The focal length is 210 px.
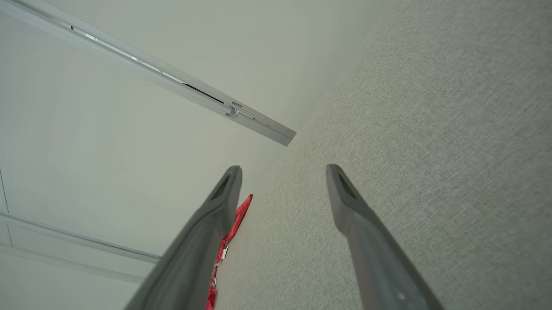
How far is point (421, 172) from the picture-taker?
0.171 m

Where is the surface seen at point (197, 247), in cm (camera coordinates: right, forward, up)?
(-2.5, 6.7, -3.0)

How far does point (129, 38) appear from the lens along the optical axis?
1.987ft

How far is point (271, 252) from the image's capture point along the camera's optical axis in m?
0.326

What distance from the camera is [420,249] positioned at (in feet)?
0.499

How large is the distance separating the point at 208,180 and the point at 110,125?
408 mm

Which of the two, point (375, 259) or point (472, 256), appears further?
point (472, 256)

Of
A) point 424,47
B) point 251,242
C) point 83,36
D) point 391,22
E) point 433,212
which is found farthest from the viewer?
point 83,36

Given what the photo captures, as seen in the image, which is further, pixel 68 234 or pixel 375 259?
pixel 68 234

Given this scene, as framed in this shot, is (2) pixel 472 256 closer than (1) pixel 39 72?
Yes

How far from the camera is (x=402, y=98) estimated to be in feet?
0.724

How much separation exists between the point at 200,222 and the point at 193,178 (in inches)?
34.89

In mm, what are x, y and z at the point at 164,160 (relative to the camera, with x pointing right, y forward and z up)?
(-444, 842, -27)

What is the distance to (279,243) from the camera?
315mm

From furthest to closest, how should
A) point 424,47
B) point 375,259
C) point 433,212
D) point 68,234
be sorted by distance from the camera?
point 68,234, point 424,47, point 433,212, point 375,259

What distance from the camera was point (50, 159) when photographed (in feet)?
2.635

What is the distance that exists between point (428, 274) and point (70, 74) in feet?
3.120

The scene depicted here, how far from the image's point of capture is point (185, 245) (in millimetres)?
66

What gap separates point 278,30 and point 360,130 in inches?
19.52

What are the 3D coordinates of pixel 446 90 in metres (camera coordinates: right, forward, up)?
(0.148, 0.179, 0.055)

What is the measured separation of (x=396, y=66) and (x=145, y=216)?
3.759 feet

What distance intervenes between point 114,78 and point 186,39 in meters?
0.267

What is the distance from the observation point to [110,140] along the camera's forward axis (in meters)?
0.773
